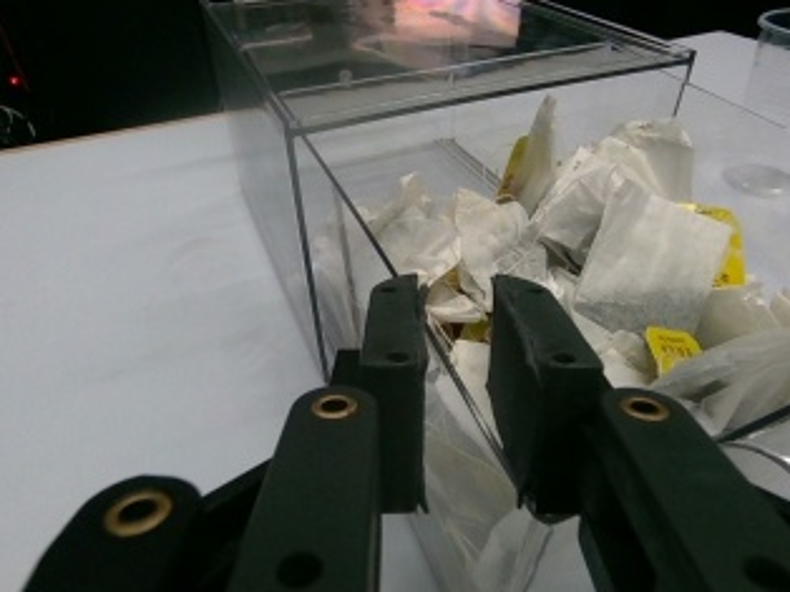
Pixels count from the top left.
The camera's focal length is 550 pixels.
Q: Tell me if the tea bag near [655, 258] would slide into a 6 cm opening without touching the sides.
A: yep
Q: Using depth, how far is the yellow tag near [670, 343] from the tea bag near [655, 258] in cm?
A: ~2.9 cm
